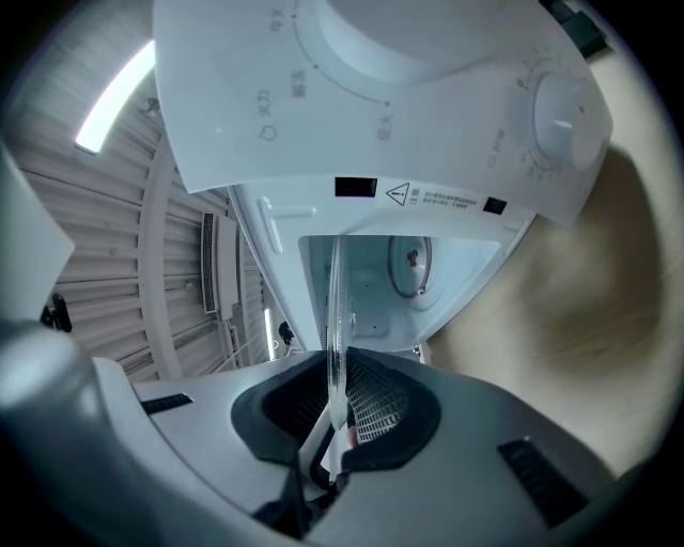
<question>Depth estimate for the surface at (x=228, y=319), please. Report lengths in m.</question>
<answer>Somewhere near 2.3 m.</answer>
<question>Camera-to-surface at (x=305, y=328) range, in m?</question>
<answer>Looks like 0.2 m.</answer>
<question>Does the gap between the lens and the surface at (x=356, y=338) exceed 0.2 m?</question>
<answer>Yes</answer>
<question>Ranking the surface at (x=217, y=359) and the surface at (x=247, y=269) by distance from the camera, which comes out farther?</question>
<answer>Farther: the surface at (x=247, y=269)</answer>
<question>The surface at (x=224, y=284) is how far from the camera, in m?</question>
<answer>About 2.2 m.</answer>
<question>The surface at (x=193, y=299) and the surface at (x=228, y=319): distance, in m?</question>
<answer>It comes to 0.6 m.</answer>
